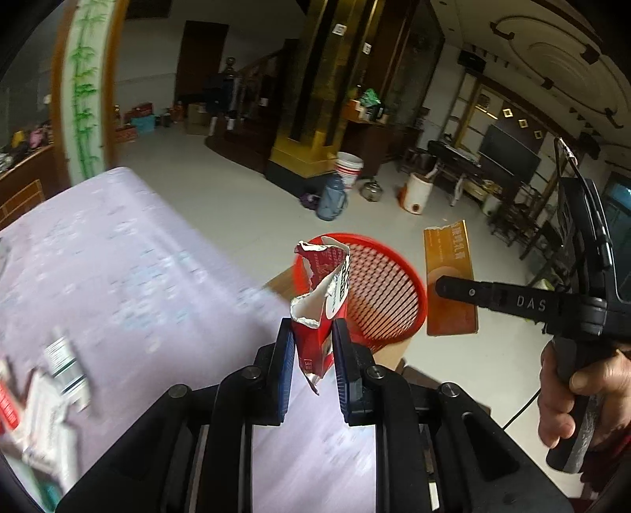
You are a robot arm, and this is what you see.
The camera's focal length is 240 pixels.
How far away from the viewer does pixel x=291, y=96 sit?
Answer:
about 163.8 cm
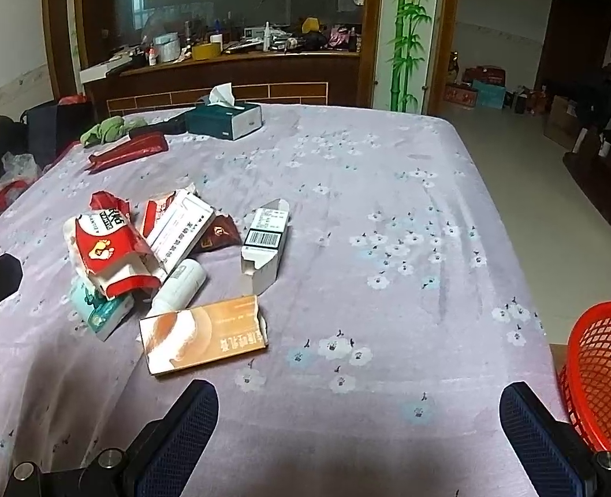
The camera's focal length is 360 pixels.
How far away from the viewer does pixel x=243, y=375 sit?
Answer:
about 26.3 cm
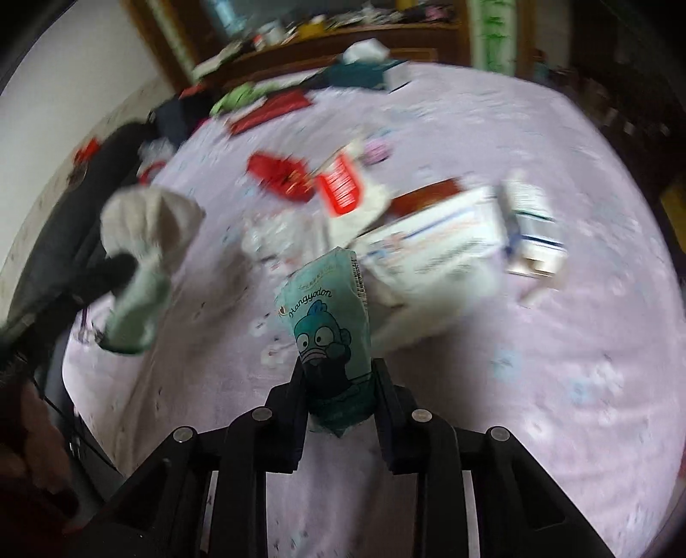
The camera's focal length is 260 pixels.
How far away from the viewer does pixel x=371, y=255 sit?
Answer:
about 16.5 cm
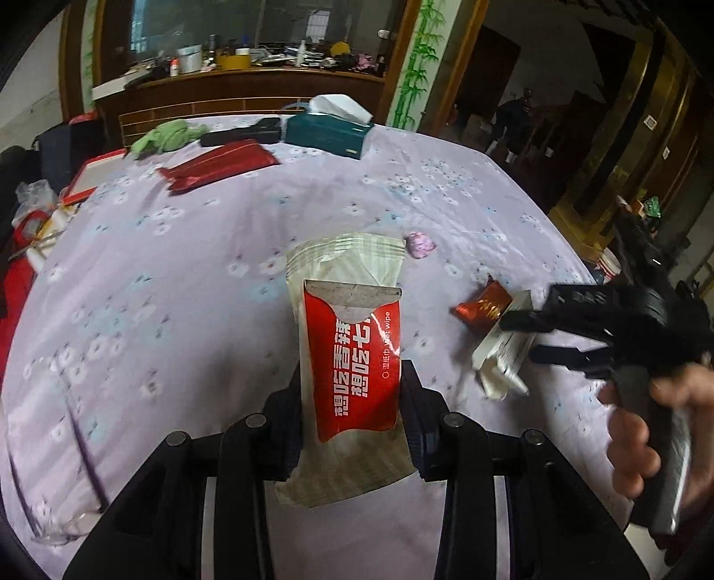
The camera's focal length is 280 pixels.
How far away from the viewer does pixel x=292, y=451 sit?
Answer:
about 7.3 cm
